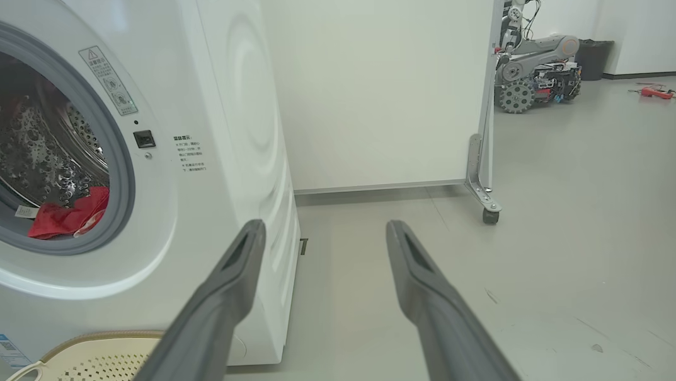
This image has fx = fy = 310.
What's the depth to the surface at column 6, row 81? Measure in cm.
Roughly 50 cm
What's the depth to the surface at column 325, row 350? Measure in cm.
Roughly 61 cm
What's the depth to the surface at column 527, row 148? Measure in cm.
Roughly 153 cm
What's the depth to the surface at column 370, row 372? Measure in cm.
Roughly 57 cm
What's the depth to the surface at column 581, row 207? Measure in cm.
Roughly 105 cm
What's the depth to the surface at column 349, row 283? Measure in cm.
Roughly 79 cm
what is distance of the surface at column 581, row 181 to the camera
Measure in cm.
Roughly 120 cm
